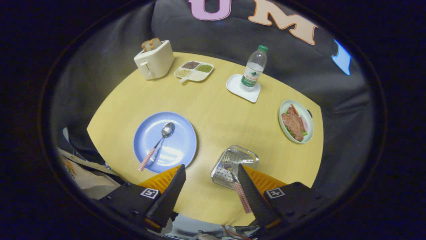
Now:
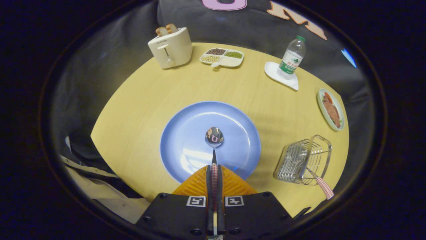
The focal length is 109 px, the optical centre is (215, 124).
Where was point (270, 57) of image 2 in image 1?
[241, 68]
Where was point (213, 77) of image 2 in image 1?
[180, 90]
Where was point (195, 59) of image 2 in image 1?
[172, 72]
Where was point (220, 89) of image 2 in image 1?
[182, 102]
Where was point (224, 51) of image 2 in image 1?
[197, 64]
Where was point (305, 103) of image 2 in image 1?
[261, 115]
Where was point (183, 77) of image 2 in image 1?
[158, 90]
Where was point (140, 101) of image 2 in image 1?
[126, 107]
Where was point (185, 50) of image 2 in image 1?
[164, 63]
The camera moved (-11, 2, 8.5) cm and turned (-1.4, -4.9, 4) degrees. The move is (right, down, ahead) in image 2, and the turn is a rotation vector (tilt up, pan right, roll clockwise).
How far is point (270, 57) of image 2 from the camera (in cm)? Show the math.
Same point in image 1: (241, 68)
Lens distortion: too large to triangulate
Depth: about 37.7 cm
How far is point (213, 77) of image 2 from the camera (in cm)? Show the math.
Same point in image 1: (180, 90)
Lens distortion: too large to triangulate
Depth: about 32.4 cm
